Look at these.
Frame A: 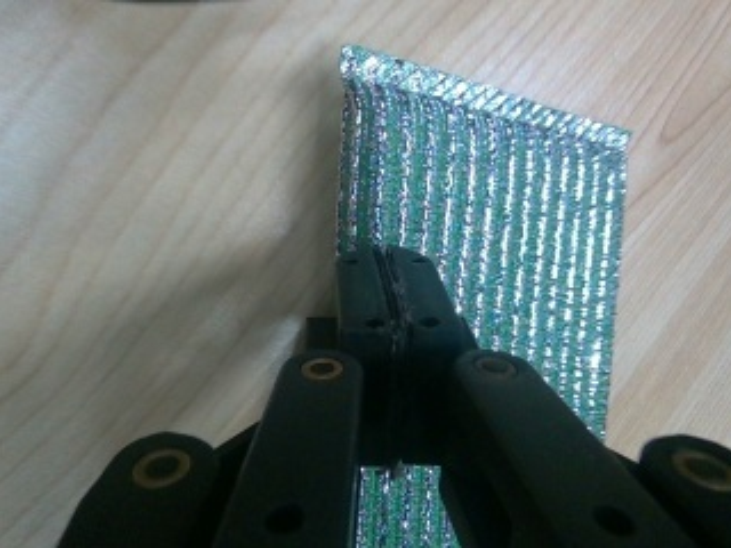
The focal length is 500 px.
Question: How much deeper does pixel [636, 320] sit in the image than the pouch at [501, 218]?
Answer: Approximately 37 millimeters.

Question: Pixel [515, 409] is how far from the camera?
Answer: Approximately 66 millimeters.

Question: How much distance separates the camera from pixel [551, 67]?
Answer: Approximately 150 millimeters.

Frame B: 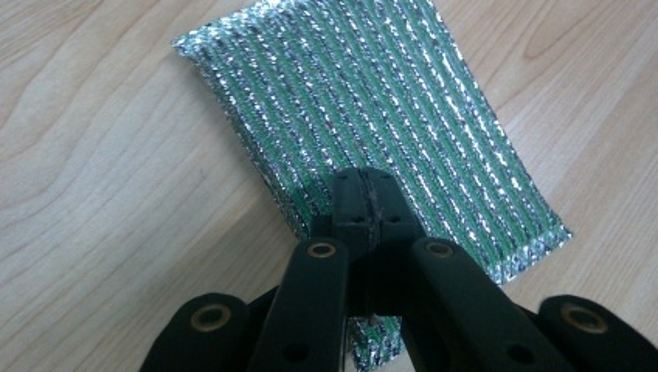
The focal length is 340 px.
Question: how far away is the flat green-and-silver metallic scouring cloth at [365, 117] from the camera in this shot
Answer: Approximately 115 millimeters.

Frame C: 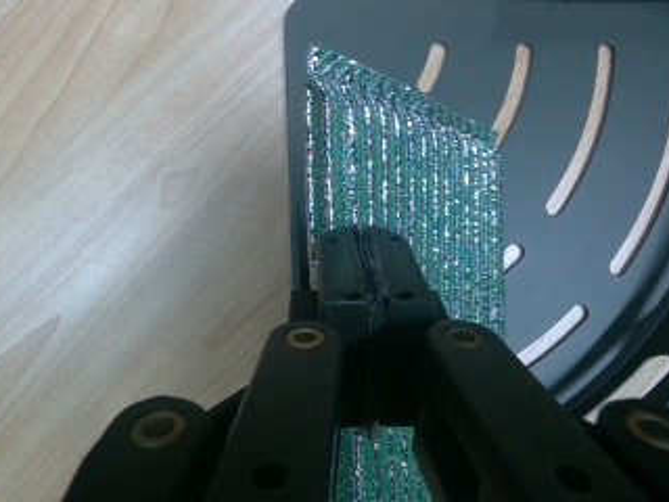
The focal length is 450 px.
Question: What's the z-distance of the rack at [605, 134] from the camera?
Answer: Approximately 216 millimeters.

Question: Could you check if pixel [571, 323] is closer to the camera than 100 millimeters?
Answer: No.

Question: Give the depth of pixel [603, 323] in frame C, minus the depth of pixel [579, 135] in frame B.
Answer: 60 millimeters.

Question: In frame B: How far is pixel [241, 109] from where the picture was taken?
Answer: Approximately 117 millimeters.

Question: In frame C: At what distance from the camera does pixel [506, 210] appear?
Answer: Approximately 208 millimeters.

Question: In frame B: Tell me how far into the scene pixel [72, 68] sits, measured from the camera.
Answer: Approximately 116 millimeters.

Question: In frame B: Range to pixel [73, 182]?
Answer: Approximately 111 millimeters.

